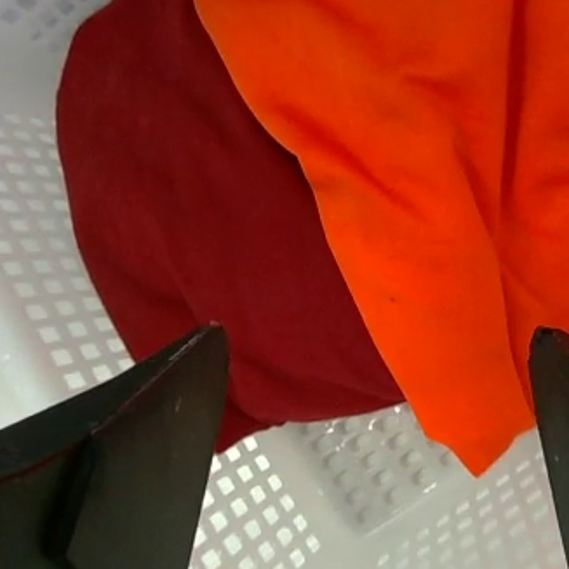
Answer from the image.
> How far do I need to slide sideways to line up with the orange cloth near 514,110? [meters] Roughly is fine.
right: 0.04 meters
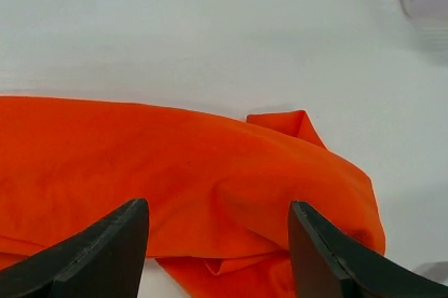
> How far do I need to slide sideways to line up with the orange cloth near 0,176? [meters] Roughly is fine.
left: 0.15 meters
